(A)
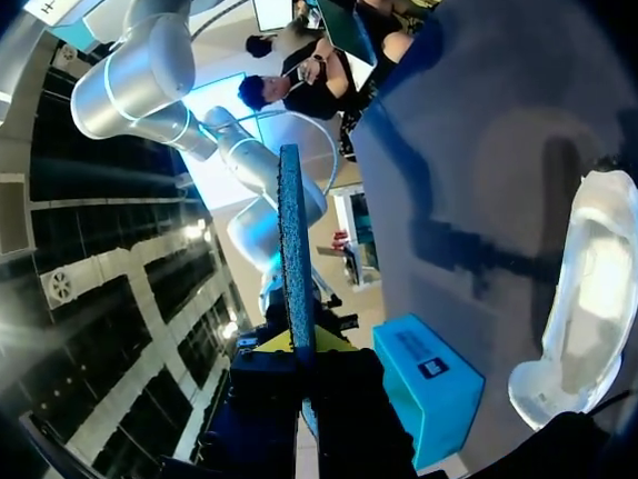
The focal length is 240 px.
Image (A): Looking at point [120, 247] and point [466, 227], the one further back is point [120, 247].
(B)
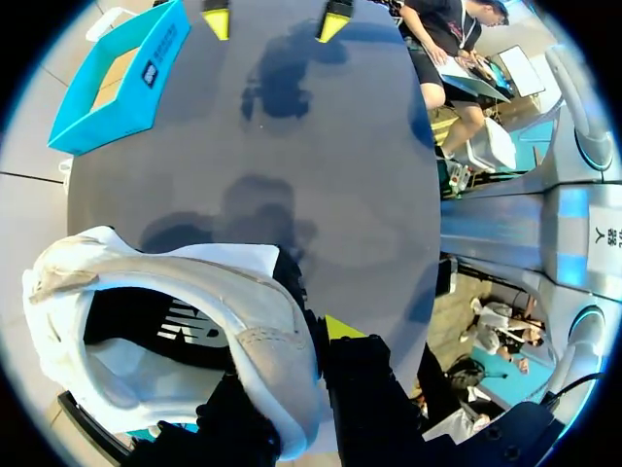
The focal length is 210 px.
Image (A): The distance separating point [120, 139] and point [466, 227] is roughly 602.4 centimetres.
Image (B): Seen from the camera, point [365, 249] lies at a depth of 38.4 centimetres.
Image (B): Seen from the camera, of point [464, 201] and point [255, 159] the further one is point [464, 201].
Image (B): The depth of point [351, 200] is 37.2 centimetres.
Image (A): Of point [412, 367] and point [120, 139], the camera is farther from point [120, 139].
